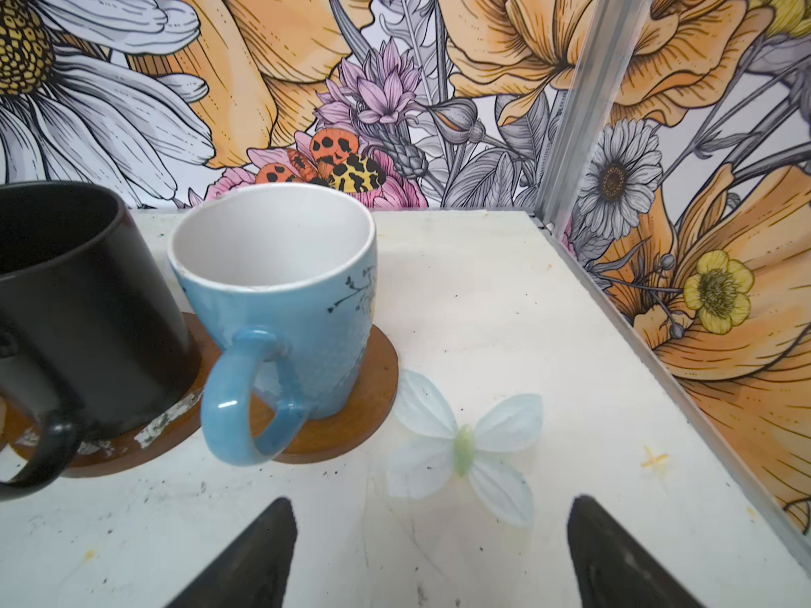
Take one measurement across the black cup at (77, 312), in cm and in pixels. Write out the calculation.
Actual size ≈ 12.3 cm
Edge pixels: (77, 183), (77, 449)
Apparent size = 449 − 183 = 266 px
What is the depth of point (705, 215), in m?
0.30
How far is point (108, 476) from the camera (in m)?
0.18
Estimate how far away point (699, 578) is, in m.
0.18
